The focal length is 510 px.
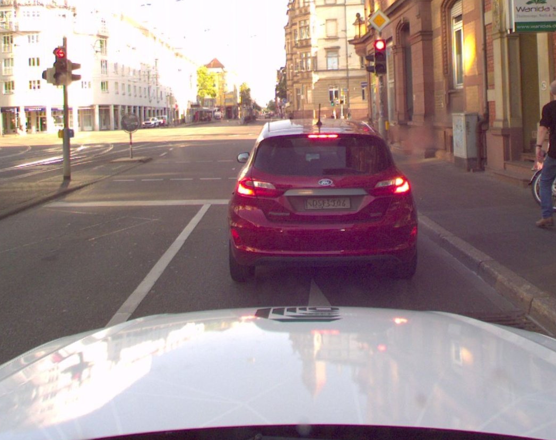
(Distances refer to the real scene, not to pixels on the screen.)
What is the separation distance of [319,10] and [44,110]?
117 feet

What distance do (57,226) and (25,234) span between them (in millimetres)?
446

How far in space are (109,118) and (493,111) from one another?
73459 millimetres

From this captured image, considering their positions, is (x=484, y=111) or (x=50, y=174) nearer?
(x=484, y=111)

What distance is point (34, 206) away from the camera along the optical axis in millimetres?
8873

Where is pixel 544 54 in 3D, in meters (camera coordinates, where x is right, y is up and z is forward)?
(4.42, 2.68, 8.08)

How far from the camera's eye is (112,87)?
6849 centimetres

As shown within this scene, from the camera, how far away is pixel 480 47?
34.8 ft

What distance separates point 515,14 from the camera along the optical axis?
23.2 feet

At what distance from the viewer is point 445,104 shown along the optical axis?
13.2m

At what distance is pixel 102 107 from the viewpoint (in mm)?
70868

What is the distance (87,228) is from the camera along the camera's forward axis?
7.23 m

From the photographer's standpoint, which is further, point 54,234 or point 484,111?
point 484,111

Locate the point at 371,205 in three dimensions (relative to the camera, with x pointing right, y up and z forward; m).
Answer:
(0.78, 0.13, 4.36)

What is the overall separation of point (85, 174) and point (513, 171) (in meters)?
10.1

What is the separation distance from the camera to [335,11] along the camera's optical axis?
58685mm

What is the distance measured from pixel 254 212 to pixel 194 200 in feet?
16.7

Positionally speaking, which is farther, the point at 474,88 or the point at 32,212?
the point at 474,88

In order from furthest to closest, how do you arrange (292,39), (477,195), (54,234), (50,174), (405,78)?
(292,39), (405,78), (50,174), (477,195), (54,234)

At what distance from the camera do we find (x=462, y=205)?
301 inches

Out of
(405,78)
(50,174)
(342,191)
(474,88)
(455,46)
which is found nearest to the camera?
(342,191)

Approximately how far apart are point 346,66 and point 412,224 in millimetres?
58899

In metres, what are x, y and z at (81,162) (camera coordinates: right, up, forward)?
(-6.52, 1.94, 17.18)
